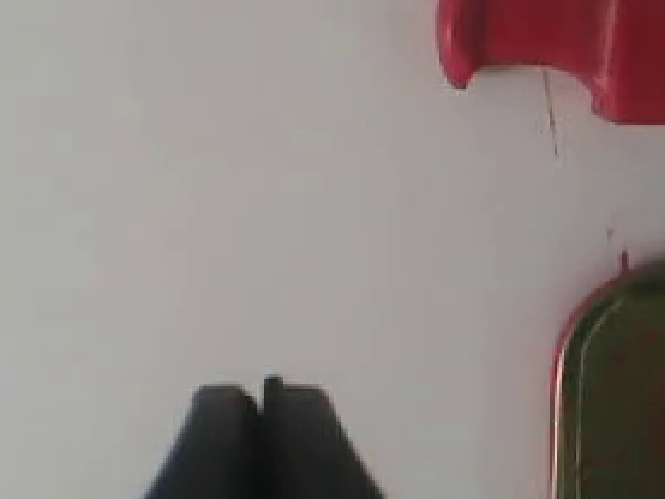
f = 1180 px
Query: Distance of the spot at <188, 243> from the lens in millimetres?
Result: Roughly 261mm.
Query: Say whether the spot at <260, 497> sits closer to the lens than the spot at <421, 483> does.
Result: Yes.
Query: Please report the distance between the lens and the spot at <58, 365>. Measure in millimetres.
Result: Roughly 262mm.
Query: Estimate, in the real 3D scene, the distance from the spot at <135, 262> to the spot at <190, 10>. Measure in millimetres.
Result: Roughly 57mm.
